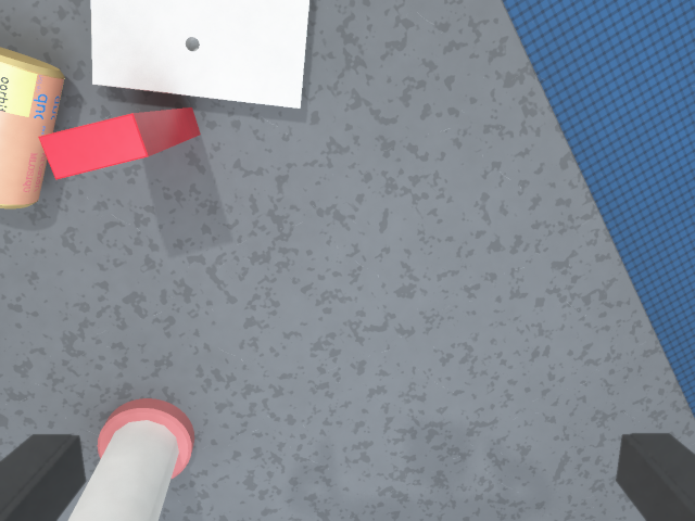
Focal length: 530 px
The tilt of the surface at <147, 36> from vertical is 90 degrees.
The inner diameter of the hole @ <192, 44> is 1.1 centimetres.
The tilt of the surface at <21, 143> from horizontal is 51 degrees.
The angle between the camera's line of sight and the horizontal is 72 degrees.
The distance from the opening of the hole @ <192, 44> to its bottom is 1.8 centimetres.
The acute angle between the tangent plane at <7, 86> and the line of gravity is 63 degrees.
